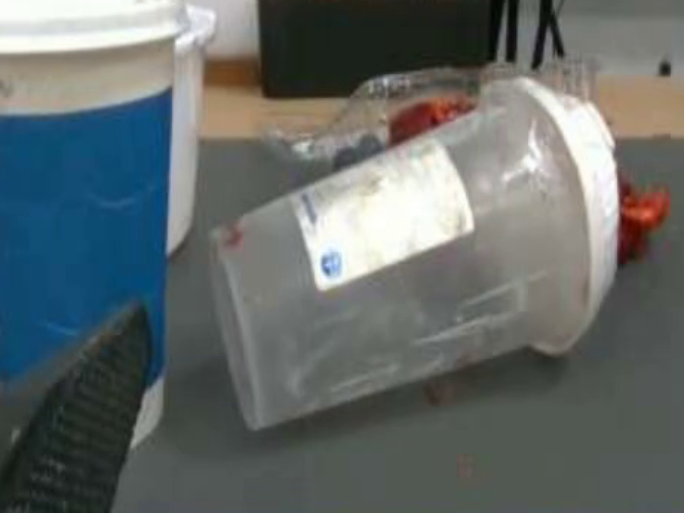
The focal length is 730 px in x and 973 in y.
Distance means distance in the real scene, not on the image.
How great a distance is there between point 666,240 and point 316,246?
10.10 inches

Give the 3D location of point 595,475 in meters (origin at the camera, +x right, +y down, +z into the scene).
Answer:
(0.086, 0.056, 0.241)

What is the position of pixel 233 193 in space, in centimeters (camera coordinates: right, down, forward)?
(-7.0, -3.1, 47.9)

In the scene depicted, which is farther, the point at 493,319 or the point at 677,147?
the point at 677,147

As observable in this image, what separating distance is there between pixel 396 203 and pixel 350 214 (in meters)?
0.02

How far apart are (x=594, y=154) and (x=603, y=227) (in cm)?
2.1

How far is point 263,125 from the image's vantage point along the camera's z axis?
626 millimetres

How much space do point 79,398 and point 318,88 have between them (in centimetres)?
62.2

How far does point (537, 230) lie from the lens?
0.26 meters

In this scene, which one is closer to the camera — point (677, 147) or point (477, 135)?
point (477, 135)

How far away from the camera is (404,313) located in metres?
0.25

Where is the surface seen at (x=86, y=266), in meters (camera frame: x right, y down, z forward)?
(-0.079, 0.002, 0.230)

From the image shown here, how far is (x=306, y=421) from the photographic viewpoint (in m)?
0.27

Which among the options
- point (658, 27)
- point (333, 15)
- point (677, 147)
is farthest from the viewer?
point (658, 27)

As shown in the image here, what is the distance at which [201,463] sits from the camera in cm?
25.3

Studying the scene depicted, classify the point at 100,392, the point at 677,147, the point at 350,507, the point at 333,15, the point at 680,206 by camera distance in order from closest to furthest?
the point at 100,392 < the point at 350,507 < the point at 680,206 < the point at 677,147 < the point at 333,15

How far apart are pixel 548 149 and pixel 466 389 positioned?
78mm

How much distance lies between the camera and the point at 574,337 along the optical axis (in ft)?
0.91

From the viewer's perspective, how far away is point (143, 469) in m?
0.25

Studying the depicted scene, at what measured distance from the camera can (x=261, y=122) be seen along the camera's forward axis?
0.64 metres

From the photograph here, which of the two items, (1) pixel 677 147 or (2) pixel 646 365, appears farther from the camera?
(1) pixel 677 147

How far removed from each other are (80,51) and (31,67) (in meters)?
0.01

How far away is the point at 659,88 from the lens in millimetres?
757
